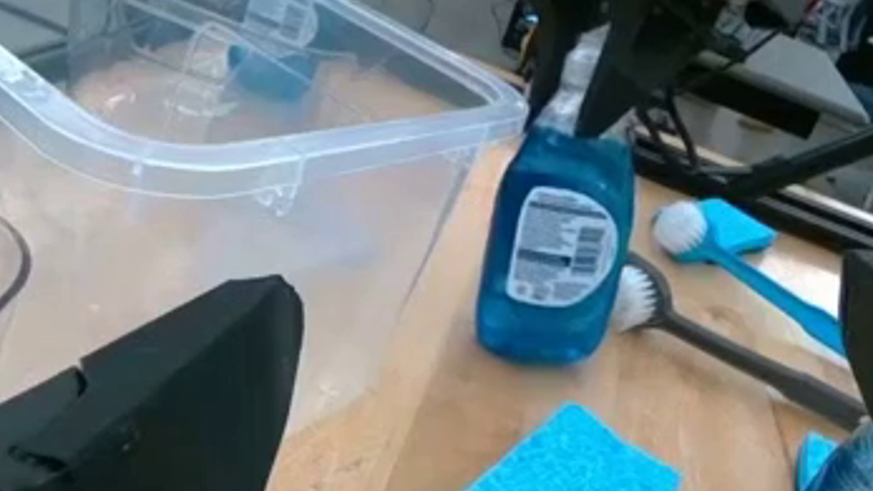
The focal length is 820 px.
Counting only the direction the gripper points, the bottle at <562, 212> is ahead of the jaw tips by 25.8 centimetres.
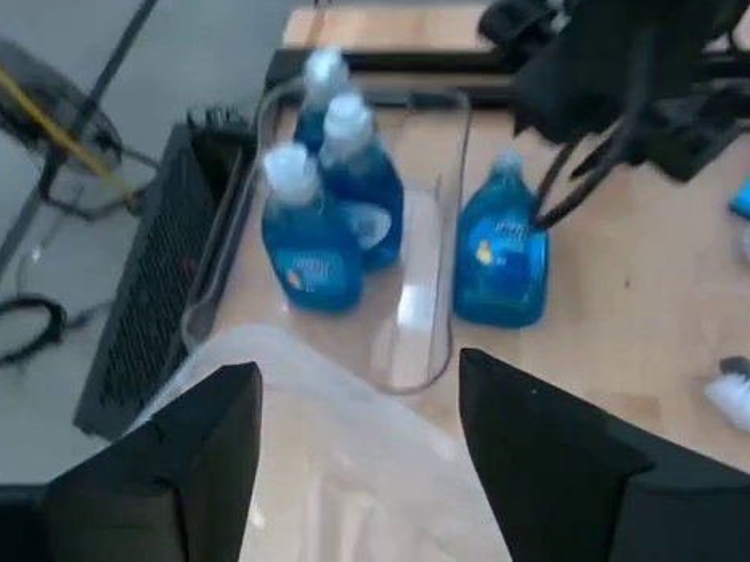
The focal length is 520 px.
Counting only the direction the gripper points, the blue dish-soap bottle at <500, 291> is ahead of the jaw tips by 26.5 centimetres.
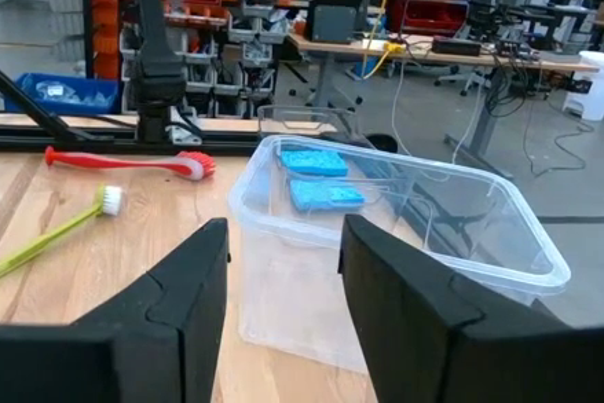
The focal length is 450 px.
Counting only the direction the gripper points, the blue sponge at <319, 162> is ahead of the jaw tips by 37.0 centimetres.
